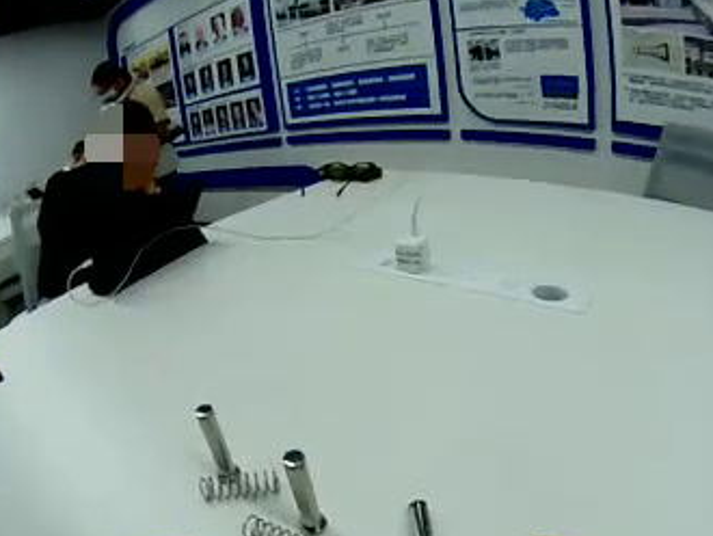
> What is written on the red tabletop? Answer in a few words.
The tabletop is white, with no visible writing.
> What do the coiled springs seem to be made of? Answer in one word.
Metal
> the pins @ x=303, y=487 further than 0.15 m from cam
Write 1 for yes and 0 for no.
1
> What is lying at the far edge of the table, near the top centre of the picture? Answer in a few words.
A pair of dark glasses
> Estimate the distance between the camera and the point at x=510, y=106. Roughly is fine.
~2.1 m
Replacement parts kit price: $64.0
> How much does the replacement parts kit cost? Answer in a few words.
$64.0
